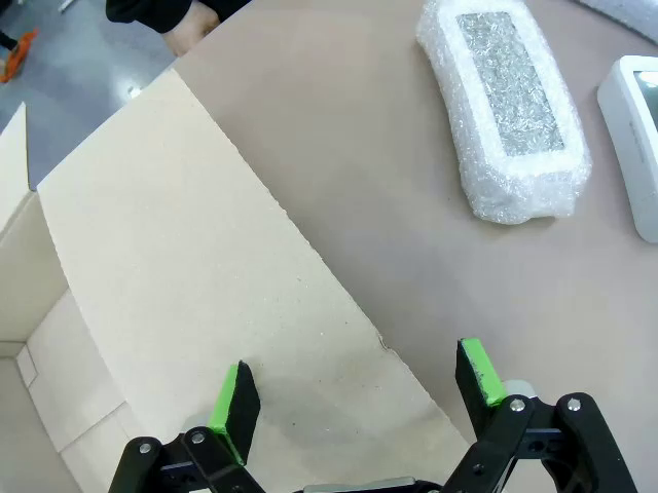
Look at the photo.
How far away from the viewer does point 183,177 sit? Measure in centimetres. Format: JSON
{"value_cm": 15.3}
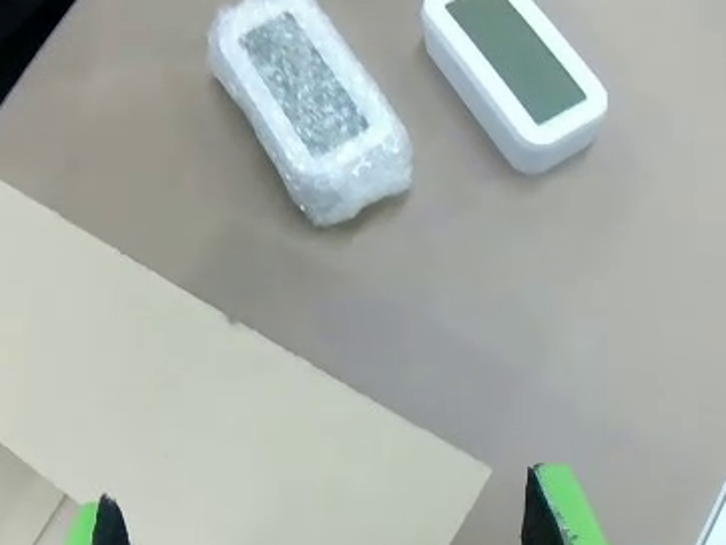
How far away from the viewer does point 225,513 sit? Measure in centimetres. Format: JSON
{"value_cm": 32.3}
